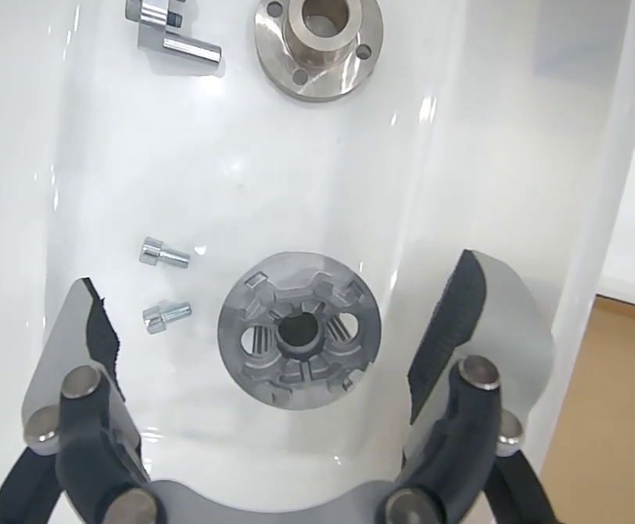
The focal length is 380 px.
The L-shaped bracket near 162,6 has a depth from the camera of 0.14 metres.
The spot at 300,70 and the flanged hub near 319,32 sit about 0.02 metres from each other.
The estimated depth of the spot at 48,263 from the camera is 0.17 metres.
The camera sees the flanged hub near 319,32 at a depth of 0.16 metres.
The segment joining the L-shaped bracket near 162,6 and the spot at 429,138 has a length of 0.13 metres.
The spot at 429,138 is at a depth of 0.18 metres.
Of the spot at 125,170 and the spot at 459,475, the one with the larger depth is the spot at 125,170.
